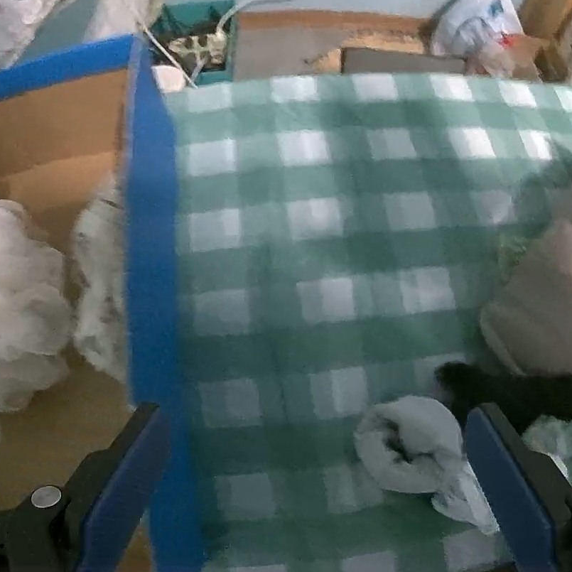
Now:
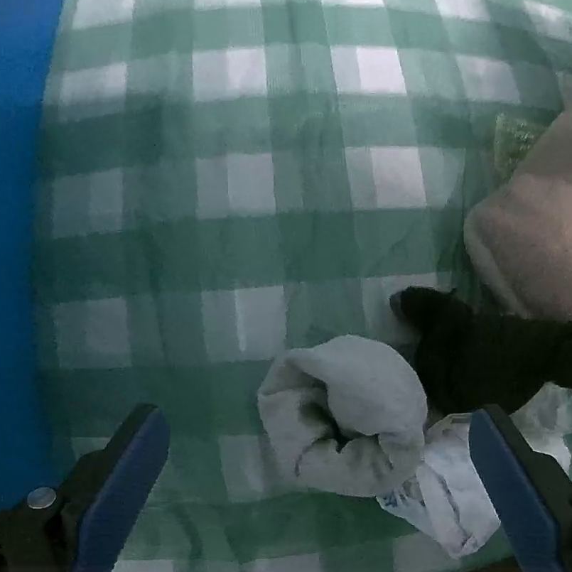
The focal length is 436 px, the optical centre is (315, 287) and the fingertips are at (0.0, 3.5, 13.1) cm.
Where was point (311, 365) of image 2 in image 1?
[389, 413]
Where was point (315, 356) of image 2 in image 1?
[391, 407]
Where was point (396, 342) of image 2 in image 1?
[439, 399]
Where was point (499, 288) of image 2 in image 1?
[504, 357]
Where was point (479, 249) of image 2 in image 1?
[490, 333]
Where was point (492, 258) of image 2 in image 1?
[498, 337]
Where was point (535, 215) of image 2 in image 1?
[527, 304]
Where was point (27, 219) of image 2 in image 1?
[174, 322]
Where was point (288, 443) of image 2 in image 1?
[376, 463]
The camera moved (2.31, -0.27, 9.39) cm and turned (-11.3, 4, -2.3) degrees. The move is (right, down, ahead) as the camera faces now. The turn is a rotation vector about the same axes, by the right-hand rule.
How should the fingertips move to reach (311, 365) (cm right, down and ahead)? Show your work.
Match in image 1: (389, 413)
Lens distortion: too large to triangulate
Estimated depth ≈ 14.3 cm
Right of the camera = (x - centre x) * depth / focal length = (311 - 315) * 14.3 / 436 = -0.1 cm
Down from the camera = (y - centre y) * depth / focal length = (365 - 287) * 14.3 / 436 = 2.6 cm
Offset = (right, down, depth) - fingertips = (-0.1, 2.6, 14.3) - (0.0, 3.5, 13.1) = (-0.1, -0.9, 1.2) cm
Between the fingers? maybe
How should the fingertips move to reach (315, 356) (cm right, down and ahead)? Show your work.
Match in image 1: (391, 407)
Lens distortion: too large to triangulate
Estimated depth ≈ 14.4 cm
Right of the camera = (x - centre x) * depth / focal length = (315 - 315) * 14.4 / 436 = 0.0 cm
Down from the camera = (y - centre y) * depth / focal length = (356 - 287) * 14.4 / 436 = 2.3 cm
Offset = (right, down, depth) - fingertips = (0.0, 2.3, 14.4) - (0.0, 3.5, 13.1) = (0.0, -1.2, 1.3) cm
Between the fingers? no
